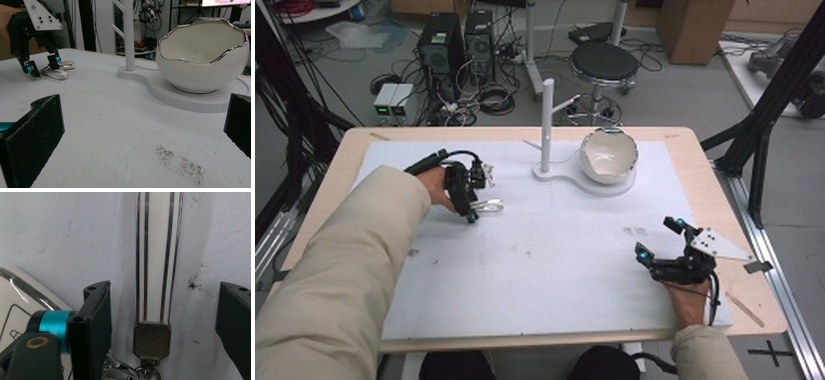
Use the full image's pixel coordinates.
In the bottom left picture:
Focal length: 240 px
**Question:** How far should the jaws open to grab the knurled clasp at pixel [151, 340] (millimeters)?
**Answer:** 16

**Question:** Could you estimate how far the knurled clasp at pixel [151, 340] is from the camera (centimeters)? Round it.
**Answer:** 10

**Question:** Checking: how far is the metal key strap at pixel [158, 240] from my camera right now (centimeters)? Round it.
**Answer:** 10

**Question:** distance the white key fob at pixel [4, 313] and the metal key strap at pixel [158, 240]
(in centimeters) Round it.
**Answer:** 7

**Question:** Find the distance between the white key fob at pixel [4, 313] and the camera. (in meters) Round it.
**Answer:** 0.09

